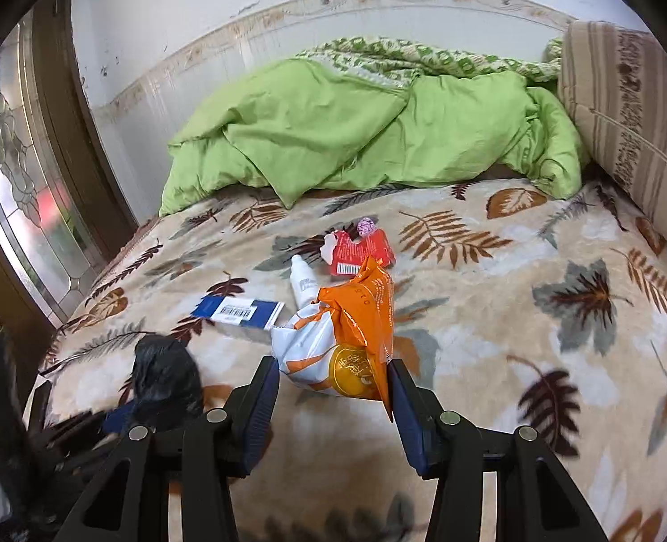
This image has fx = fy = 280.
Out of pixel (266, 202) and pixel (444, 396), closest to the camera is pixel (444, 396).
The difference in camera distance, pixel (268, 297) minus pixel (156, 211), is -707 mm.
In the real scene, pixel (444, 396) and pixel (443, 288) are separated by 125 mm, point to point.
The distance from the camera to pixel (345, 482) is 143 mm.
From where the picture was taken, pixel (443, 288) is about 275 mm away.
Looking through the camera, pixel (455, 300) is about 258 mm away.
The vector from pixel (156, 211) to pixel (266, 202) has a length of 809 mm.
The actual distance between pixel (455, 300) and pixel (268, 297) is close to 211 mm.
